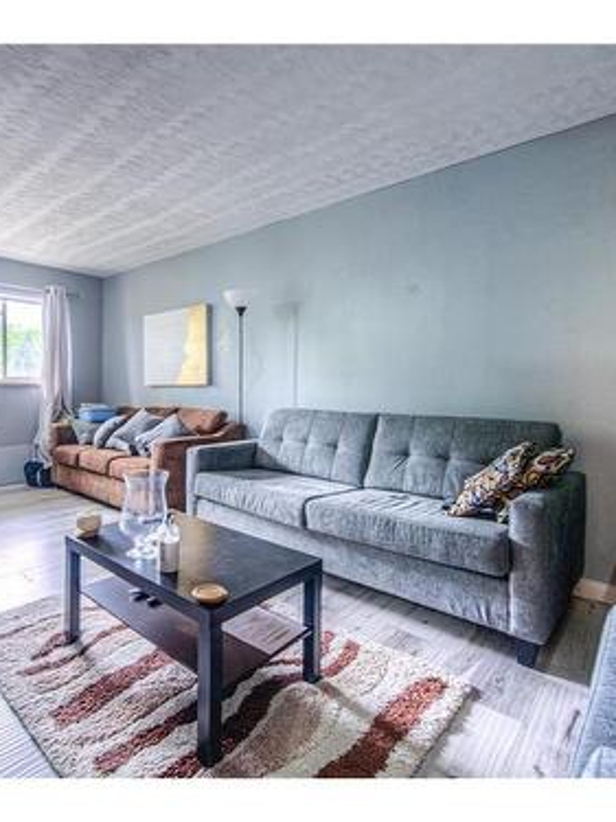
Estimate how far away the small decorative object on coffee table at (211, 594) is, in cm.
125.1
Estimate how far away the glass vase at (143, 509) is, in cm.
171.1
